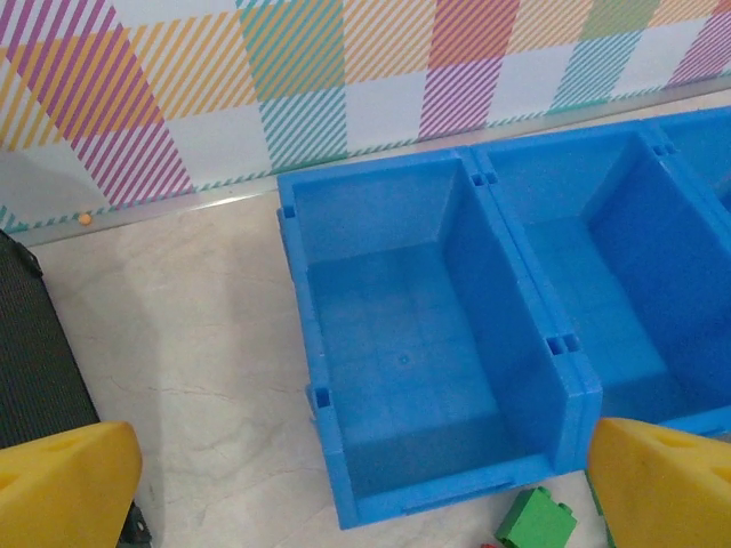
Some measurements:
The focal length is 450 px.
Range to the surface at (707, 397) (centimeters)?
34.1
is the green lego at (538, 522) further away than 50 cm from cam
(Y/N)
N
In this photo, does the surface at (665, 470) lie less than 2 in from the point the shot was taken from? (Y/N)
N
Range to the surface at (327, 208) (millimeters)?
364
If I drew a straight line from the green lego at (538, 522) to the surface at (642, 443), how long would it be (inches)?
10.4
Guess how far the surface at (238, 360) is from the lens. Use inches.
14.9
